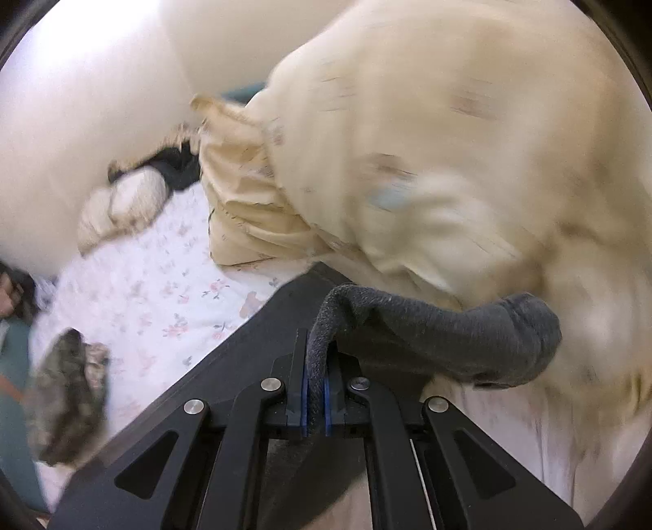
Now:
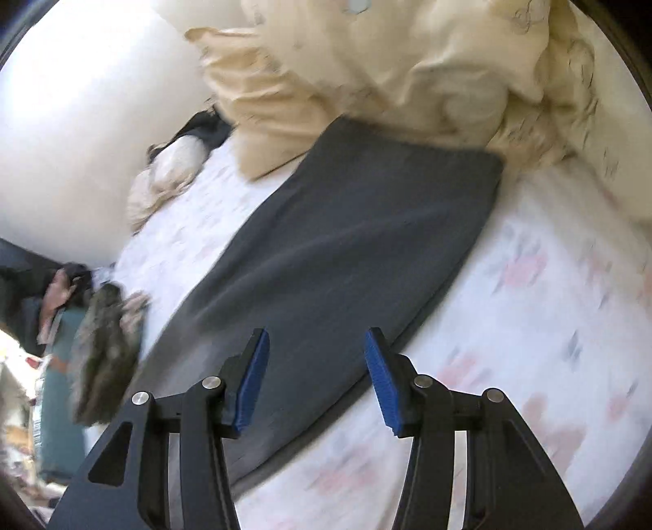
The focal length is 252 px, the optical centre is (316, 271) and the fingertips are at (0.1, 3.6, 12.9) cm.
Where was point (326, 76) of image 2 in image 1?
[323, 224]
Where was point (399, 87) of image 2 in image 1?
[382, 261]
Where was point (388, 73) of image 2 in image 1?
[378, 251]
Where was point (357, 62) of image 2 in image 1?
[356, 230]
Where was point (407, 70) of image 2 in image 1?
[394, 257]
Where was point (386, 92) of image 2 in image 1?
[369, 255]
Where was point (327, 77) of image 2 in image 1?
[324, 225]
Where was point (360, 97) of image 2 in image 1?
[345, 247]
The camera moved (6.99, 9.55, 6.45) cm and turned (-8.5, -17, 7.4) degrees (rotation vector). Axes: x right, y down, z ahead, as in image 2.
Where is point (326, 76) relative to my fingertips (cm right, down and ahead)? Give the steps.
Match in image 1: (323, 224)
Lens distortion: too large to triangulate
Estimated depth ≈ 20.1 cm
Right of the camera ≈ 1.0 cm
Down from the camera ≈ -19.9 cm
Offset = (right, down, depth) − fingertips = (1.0, -19.9, 20.1) − (0.1, 3.6, 12.9) = (0.9, -23.5, 7.2) cm
If I closed now, would that point be between the fingertips? no
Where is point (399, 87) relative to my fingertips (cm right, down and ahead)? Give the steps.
Match in image 1: (382, 261)
Lens distortion: too large to triangulate
Estimated depth ≈ 17.0 cm
Right of the camera ≈ 7.4 cm
Down from the camera ≈ -16.3 cm
Offset = (right, down, depth) − fingertips = (7.4, -16.3, 17.0) − (0.1, 3.6, 12.9) = (7.3, -19.9, 4.1) cm
If I closed now, would that point be between the fingertips? no
